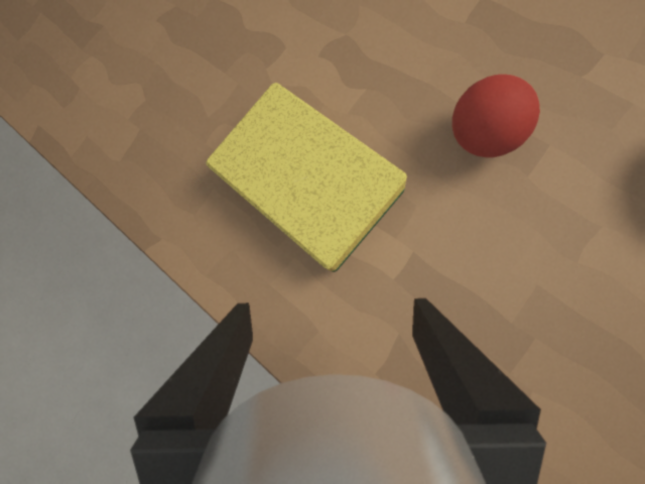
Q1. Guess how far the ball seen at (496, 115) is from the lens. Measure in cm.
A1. 16.3

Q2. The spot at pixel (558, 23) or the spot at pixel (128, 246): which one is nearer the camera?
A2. spot at pixel (558, 23)

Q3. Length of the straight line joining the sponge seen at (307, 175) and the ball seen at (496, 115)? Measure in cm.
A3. 10.2

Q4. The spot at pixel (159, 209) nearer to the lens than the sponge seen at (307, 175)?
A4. No

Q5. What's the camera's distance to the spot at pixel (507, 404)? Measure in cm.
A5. 7.7

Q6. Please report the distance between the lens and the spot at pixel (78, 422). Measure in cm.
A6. 88.2

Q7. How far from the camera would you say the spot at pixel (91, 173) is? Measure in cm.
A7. 25.5

